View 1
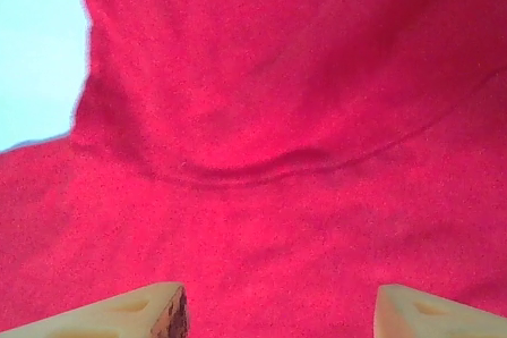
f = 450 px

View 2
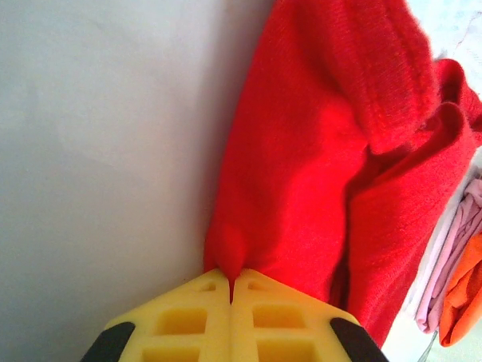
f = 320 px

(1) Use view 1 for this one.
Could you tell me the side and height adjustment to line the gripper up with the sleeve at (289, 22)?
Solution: I'd say 0.3 cm to the right and 3.9 cm up.
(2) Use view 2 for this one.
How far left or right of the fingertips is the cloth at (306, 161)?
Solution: Close to 1.9 cm to the right.
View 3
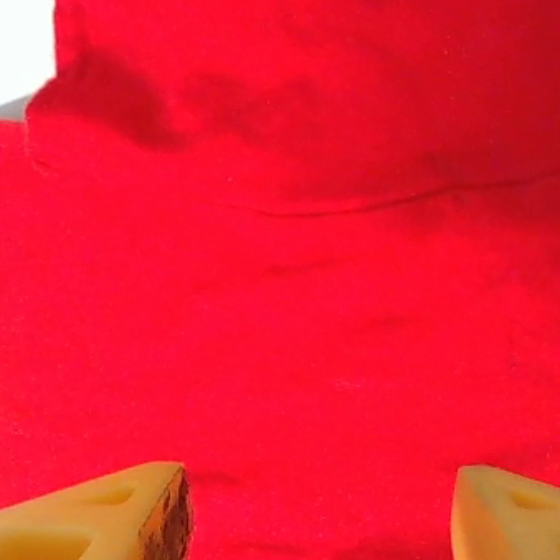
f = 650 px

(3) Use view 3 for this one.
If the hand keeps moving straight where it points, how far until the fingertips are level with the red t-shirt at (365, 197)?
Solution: 7.1 cm from the fingertips.
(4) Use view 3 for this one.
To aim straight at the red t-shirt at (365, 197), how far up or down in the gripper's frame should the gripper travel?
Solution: Should be 1.9 cm up.
